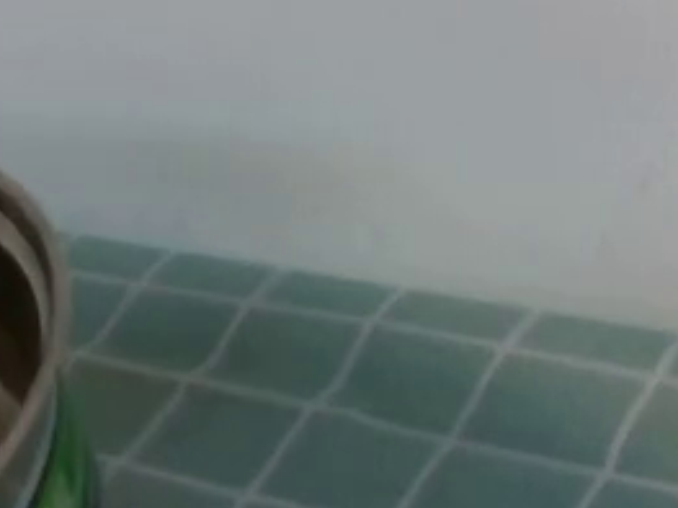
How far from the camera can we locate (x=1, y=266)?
1.180 feet

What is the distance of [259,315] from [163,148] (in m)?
0.08

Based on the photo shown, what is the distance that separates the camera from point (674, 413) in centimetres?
45.9

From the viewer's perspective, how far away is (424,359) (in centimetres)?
50.4

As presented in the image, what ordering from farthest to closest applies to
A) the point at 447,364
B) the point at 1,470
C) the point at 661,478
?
the point at 447,364 → the point at 661,478 → the point at 1,470

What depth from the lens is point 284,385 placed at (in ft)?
1.66

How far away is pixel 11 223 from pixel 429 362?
18.6 centimetres

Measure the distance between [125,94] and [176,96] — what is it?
23 millimetres

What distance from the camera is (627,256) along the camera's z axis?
1.649ft

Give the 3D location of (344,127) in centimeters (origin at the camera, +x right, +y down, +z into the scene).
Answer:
(0.2, -4.2, 52.8)

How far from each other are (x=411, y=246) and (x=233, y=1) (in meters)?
0.10

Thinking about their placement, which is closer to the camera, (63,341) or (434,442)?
(63,341)

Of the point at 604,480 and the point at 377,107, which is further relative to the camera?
the point at 377,107

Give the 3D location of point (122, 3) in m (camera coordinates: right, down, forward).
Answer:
(-0.074, -0.085, 0.542)

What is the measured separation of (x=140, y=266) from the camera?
58.3 cm

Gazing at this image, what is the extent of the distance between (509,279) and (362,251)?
2.21 inches

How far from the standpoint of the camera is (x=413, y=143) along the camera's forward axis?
1.697 ft

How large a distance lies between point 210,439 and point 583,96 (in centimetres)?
15.6

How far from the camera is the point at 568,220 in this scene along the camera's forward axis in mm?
507

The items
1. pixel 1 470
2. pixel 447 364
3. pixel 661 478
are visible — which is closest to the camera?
pixel 1 470

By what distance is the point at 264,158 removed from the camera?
0.55 metres

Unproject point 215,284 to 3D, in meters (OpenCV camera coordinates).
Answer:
(-0.045, 0.011, 0.562)
